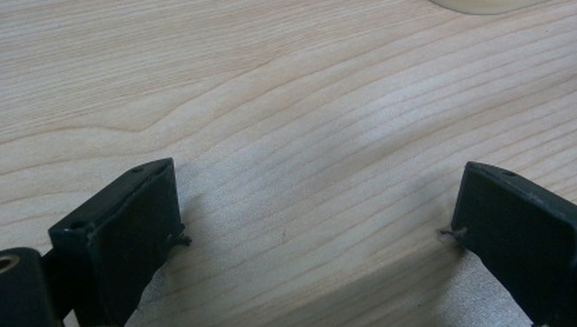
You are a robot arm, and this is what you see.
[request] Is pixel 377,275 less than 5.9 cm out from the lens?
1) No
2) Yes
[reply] 1
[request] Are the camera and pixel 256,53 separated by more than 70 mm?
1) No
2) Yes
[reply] 2
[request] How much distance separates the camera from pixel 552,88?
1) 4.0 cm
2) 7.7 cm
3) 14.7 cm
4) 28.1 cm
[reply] 3
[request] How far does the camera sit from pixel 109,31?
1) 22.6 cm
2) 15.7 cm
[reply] 2
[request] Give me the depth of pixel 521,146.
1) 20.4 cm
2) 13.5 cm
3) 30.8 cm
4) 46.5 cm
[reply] 2
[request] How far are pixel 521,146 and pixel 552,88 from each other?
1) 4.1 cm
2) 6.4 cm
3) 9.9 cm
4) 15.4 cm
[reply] 1
